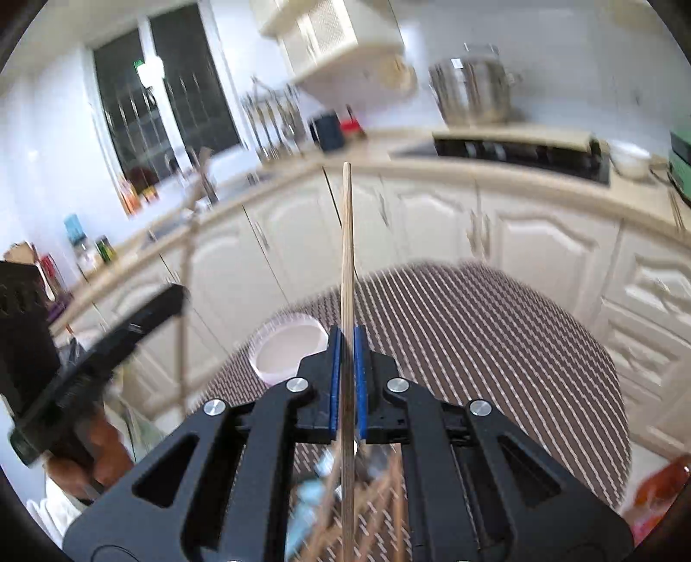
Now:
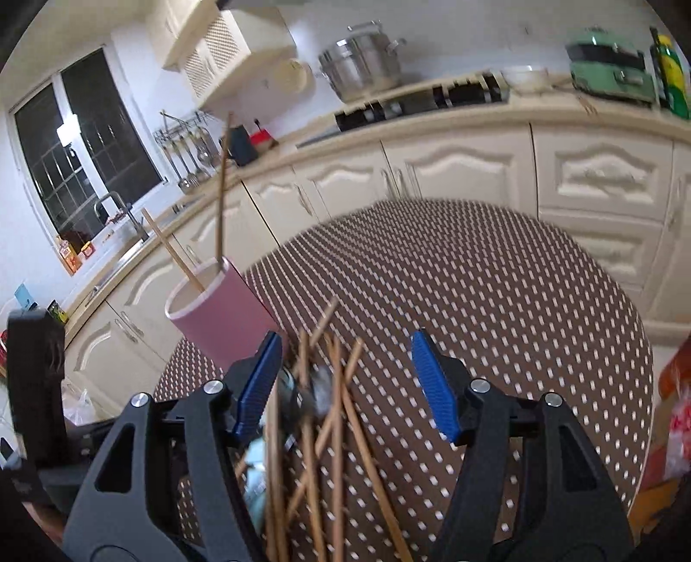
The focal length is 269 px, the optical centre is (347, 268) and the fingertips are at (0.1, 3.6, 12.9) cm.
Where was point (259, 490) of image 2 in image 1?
[304, 519]
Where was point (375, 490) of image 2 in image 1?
[397, 544]
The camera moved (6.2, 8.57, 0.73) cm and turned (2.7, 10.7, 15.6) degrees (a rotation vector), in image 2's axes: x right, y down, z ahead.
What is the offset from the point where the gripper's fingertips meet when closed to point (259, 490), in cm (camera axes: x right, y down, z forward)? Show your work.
In image 1: (304, 519)
Lens distortion: too large to triangulate
Depth ≈ 14.0 cm
Right of the camera ≈ -6.5 cm
Down from the camera ≈ 16.6 cm
From the fingertips = (right, down, depth) - fingertips = (-6.5, 16.6, 14.0) - (0.1, 3.6, 12.9) = (-6.6, 13.0, 1.1) cm
Between the fingers? no
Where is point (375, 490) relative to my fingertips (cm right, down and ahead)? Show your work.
In image 1: (397, 544)
Lens distortion: too large to triangulate
Depth ≈ 12.5 cm
Right of the camera ≈ 1.8 cm
Down from the camera ≈ 14.0 cm
From the fingertips = (right, down, depth) - fingertips = (1.8, 14.0, 12.5) - (0.1, 3.6, 12.9) = (1.7, 10.4, -0.4) cm
Between the fingers? no
